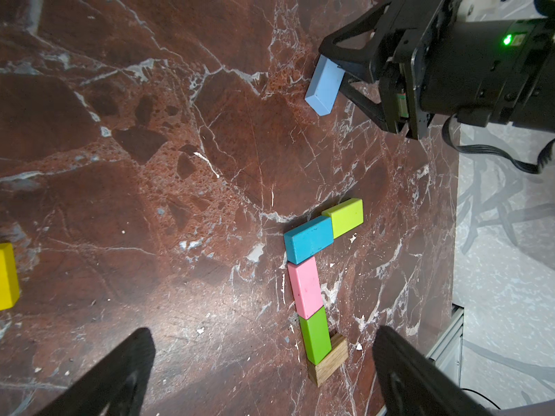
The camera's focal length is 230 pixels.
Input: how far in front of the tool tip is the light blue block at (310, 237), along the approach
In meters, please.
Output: 0.144 m.
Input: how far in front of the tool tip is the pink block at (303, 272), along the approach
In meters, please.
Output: 0.127 m.
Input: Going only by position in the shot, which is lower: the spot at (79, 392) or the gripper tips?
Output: The spot at (79, 392).
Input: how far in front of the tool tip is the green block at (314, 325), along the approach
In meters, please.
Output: 0.116 m.
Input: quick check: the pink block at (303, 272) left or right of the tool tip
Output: Right.
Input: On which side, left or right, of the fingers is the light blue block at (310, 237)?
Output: Right.
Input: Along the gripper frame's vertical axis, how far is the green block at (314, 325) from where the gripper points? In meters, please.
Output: 0.143 m down.
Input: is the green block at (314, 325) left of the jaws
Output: No.
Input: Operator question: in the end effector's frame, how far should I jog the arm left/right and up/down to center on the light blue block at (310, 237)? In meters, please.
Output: 0.049 m right; 0.050 m down.
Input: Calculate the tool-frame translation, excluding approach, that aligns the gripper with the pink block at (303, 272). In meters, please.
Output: 0.041 m right; 0.080 m down.
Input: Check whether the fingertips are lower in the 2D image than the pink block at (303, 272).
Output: Yes.
